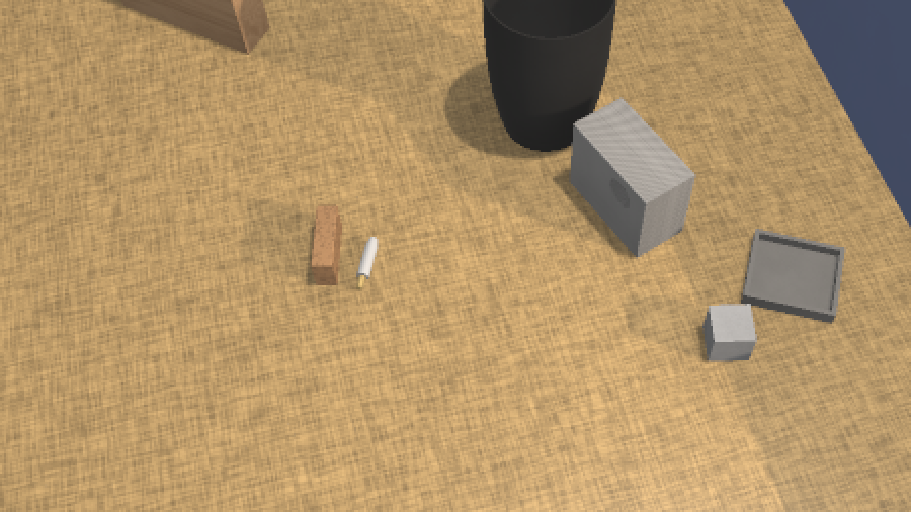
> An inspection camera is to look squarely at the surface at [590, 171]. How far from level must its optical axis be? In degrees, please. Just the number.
0
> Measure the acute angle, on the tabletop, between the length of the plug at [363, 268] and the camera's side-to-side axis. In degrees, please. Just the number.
78
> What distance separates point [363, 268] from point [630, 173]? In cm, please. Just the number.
21
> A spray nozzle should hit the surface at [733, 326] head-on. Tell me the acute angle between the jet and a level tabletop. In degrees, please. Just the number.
90
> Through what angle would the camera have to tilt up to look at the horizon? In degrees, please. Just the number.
57
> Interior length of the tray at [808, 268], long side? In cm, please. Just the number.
6
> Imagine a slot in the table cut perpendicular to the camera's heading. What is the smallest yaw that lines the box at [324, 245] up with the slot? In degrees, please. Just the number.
89
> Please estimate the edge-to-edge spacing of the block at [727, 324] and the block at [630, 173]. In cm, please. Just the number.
7
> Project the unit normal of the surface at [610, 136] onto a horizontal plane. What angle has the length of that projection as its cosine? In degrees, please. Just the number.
90
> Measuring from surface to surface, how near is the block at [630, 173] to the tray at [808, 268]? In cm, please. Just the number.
5
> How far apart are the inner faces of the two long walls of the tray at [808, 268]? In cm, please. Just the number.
5
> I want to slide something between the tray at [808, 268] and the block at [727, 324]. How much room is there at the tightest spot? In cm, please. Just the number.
2
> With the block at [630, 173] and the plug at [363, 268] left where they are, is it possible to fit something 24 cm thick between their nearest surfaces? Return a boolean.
False
